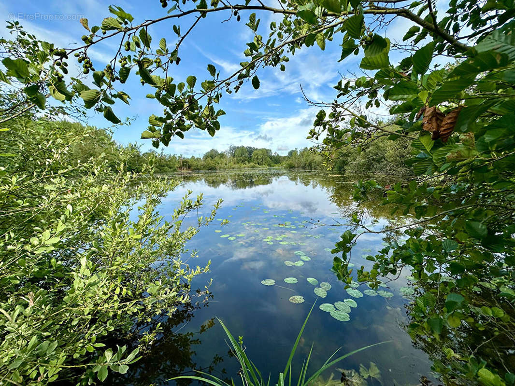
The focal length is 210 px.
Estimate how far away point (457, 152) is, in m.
0.501
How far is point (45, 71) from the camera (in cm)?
50.3
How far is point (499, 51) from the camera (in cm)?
32.2
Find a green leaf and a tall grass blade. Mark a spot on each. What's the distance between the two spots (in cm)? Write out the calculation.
Green leaf: at (480, 63), depth ≈ 32.3 cm
Tall grass blade: at (297, 340), depth ≈ 80.5 cm
Offset in the image plane ≈ 80.5 cm
Depth offset = 80.5 − 32.3 = 48.2 cm
Distance = √(offset in the image plane² + depth offset²) = √(80.5² + 48.2²) = 93.8 cm
